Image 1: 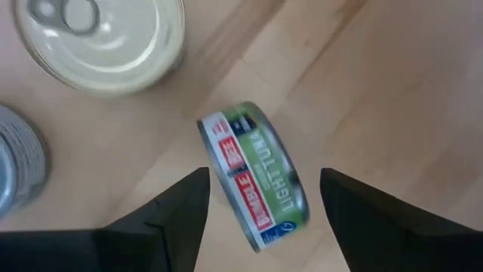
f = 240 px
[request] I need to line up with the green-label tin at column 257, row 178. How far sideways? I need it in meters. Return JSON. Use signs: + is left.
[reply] {"left_m": 0.004}
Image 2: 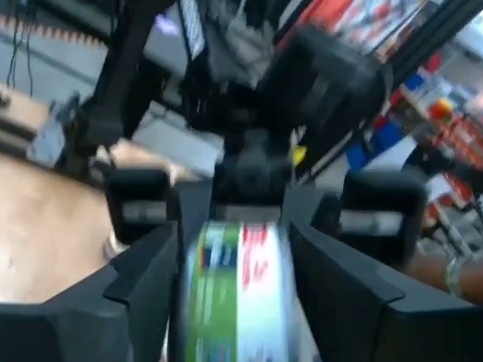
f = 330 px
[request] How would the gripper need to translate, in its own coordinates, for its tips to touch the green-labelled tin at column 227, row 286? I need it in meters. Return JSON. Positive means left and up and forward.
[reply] {"left_m": 0.003, "up_m": -0.001, "forward_m": -0.023}
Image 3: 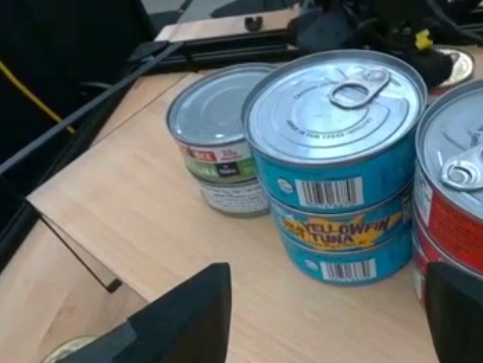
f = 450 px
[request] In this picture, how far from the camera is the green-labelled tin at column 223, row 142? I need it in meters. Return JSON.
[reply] {"value_m": 0.255}
